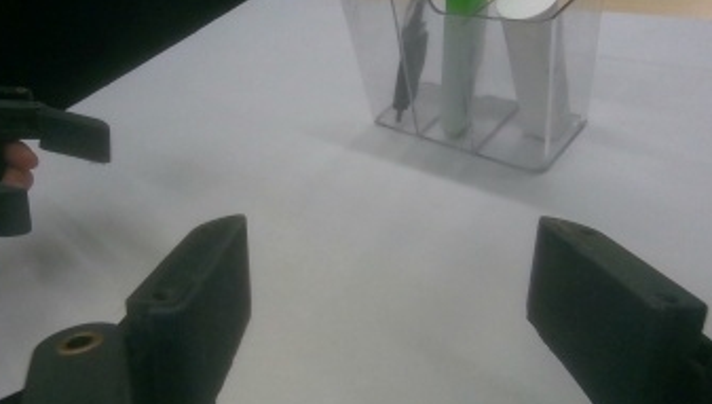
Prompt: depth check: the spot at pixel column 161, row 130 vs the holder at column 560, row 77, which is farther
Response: spot at pixel column 161, row 130

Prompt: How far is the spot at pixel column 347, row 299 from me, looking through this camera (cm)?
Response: 22.3

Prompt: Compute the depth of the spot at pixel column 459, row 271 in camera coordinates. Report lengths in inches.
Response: 8.6

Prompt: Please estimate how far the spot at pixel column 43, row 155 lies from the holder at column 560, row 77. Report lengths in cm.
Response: 43.5

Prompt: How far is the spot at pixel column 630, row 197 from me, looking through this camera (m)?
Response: 0.227

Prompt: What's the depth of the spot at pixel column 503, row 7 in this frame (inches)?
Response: 8.5

